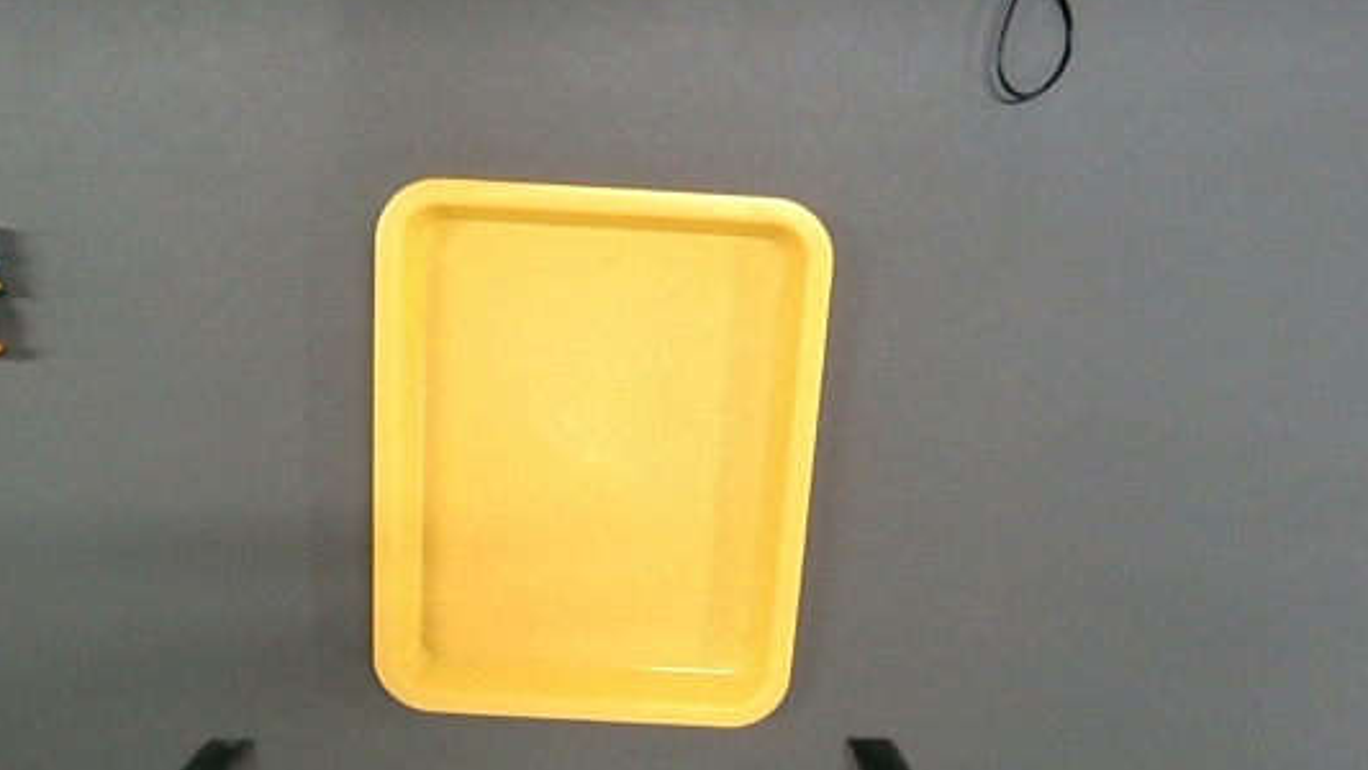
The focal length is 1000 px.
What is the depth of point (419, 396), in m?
0.62
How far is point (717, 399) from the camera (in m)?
0.62
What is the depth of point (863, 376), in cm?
62.2
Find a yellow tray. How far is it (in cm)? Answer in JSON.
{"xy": [596, 450], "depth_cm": 63.1}
